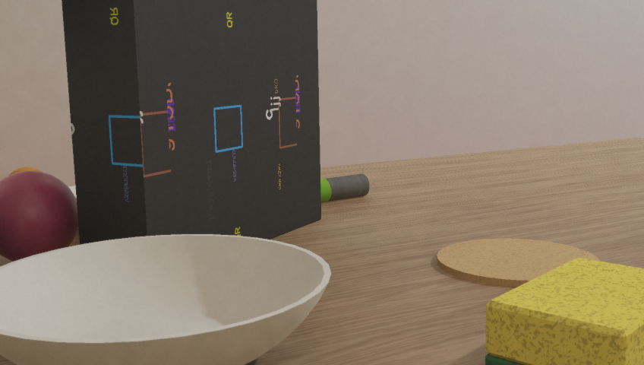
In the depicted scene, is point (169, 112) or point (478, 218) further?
point (478, 218)

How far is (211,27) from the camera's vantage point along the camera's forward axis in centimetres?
47.4

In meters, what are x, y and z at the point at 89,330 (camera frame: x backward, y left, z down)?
(-0.359, 0.111, 0.070)

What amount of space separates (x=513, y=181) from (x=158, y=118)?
44.7 centimetres

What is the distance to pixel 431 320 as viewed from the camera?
1.234 feet

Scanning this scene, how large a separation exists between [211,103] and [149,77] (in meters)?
0.058

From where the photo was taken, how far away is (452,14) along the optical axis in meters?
2.876

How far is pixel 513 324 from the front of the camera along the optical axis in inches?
11.99

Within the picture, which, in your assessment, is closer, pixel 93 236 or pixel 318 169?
pixel 93 236

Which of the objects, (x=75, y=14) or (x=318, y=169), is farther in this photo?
(x=318, y=169)

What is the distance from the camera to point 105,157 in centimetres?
44.3

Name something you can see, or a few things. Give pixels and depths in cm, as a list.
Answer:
- bowl (157, 300): 38.6 cm
- ball (36, 214): 46.7 cm
- coaster (506, 259): 46.9 cm

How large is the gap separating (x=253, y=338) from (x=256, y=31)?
28.7cm

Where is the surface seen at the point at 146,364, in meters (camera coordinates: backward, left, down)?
(-0.264, 0.061, 0.064)

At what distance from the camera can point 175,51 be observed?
0.446m

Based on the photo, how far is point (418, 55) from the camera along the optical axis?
2.923m

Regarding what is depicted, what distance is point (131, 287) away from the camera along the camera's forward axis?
15.31 inches

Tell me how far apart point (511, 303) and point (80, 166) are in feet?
0.895
